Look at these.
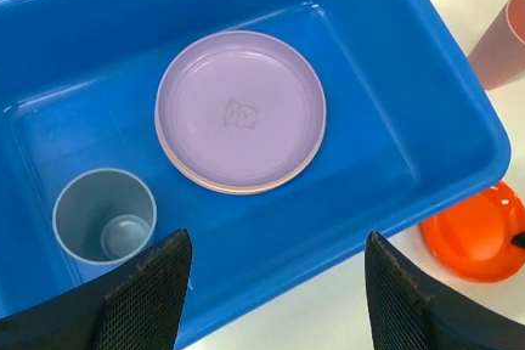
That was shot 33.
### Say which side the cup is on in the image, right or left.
Left

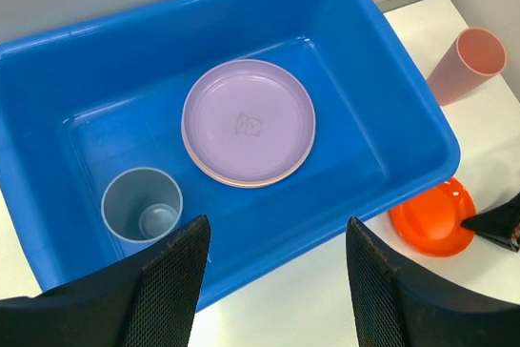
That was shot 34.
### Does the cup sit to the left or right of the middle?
Left

